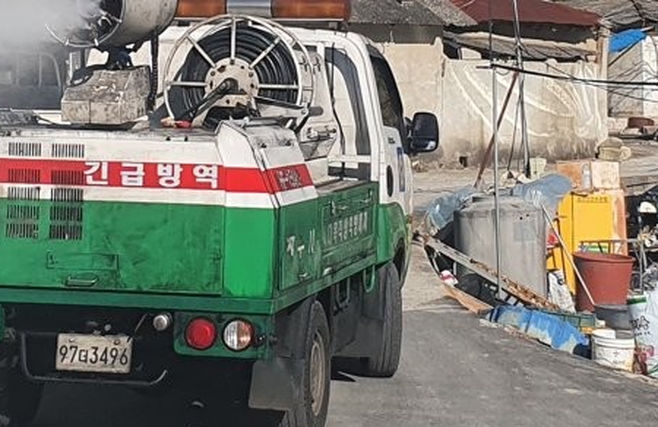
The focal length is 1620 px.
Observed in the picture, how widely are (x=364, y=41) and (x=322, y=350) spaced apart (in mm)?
2902

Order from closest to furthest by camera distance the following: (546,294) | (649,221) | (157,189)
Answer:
(157,189)
(546,294)
(649,221)

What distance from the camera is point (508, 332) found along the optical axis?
15022 mm

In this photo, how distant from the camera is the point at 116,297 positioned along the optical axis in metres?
8.44

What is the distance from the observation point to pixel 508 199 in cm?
2009

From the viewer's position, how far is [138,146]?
8.43m

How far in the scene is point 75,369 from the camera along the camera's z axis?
8664mm

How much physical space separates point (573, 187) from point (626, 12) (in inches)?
677

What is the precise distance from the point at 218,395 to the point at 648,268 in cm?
1594

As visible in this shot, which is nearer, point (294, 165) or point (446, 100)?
point (294, 165)

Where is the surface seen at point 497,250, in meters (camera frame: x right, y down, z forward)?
(1.98, 0.43, 19.00)

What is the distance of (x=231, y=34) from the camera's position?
10.2 m

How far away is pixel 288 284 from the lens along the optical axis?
8.51m

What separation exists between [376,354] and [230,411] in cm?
179

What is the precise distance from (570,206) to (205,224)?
1475 cm

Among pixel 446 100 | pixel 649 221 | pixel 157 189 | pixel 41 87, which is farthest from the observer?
pixel 446 100

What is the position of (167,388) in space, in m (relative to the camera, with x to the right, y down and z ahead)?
(-0.88, 0.96, 8.99)

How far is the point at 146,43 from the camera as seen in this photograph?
35.5ft

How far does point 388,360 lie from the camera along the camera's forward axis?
11.8 metres

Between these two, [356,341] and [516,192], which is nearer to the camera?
[356,341]

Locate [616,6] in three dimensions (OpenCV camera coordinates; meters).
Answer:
(7.17, -5.18, 40.47)

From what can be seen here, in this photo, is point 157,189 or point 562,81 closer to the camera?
point 157,189

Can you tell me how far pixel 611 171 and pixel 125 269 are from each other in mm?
16898
